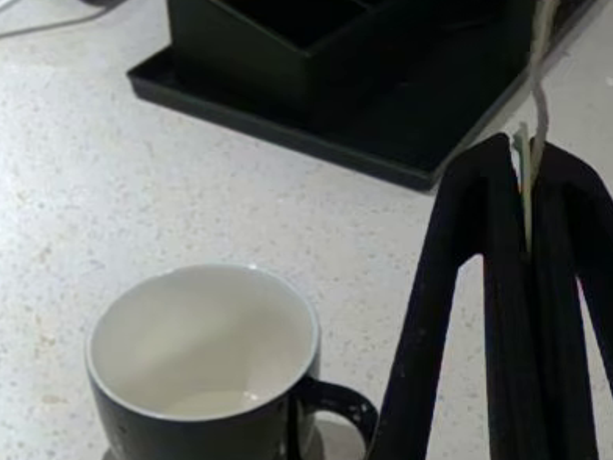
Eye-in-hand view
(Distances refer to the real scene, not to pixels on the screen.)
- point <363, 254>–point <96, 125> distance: 22 centimetres
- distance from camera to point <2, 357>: 54 centimetres
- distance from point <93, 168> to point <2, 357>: 17 centimetres
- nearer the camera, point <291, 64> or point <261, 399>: Point <261, 399>
